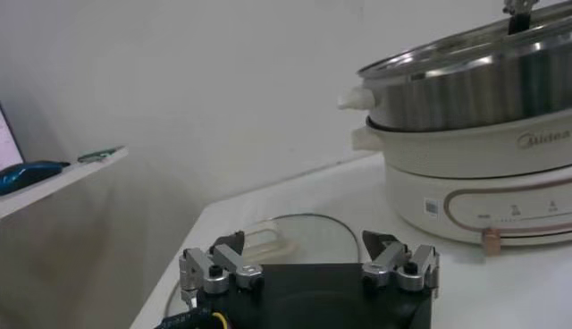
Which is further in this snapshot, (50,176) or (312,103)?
(312,103)

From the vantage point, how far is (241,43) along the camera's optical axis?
67.1cm

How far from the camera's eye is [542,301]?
254mm

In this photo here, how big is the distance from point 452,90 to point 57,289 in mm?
1173

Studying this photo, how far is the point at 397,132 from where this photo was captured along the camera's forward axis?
1.124 ft

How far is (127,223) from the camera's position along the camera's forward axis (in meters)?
0.827

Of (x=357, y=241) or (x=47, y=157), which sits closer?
(x=357, y=241)

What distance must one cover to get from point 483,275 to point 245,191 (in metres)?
0.575

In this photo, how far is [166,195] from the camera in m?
0.794

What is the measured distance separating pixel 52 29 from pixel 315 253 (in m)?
0.793

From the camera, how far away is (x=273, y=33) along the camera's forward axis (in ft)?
2.171

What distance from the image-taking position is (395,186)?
406 mm

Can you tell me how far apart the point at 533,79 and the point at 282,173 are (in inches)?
22.17

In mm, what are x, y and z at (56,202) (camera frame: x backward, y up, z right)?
(-823, -100, -657)

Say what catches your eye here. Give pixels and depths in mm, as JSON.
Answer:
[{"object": "cover", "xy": [304, 237], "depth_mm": 471}]

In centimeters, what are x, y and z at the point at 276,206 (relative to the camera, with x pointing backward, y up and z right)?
(-61.4, -8.3, -2.5)

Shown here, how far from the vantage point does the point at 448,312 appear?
27.2cm

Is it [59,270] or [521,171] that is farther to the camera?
[59,270]
